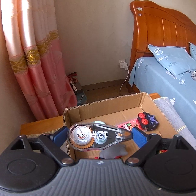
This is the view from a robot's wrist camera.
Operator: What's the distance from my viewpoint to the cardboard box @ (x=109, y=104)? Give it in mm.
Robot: 316
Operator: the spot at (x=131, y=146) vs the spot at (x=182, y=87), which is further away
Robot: spot at (x=182, y=87)
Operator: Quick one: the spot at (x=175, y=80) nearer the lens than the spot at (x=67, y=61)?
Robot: yes
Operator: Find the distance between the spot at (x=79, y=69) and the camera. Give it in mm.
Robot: 1097
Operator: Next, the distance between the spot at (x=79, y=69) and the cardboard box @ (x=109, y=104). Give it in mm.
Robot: 865
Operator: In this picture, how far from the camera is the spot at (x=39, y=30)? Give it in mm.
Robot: 318
